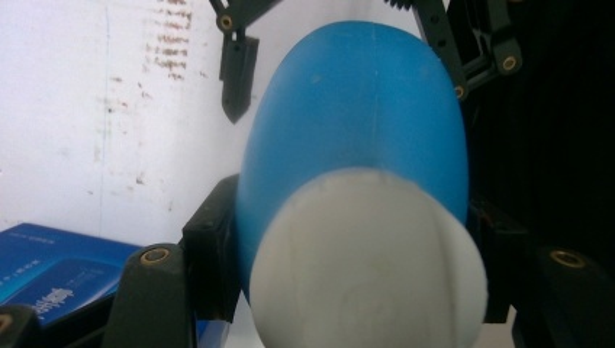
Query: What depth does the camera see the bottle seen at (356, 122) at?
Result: Approx. 7 centimeters
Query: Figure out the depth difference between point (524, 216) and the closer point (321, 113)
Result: Approx. 26 centimeters
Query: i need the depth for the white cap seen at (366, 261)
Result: Approx. 5 centimeters
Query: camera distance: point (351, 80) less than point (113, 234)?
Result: Yes
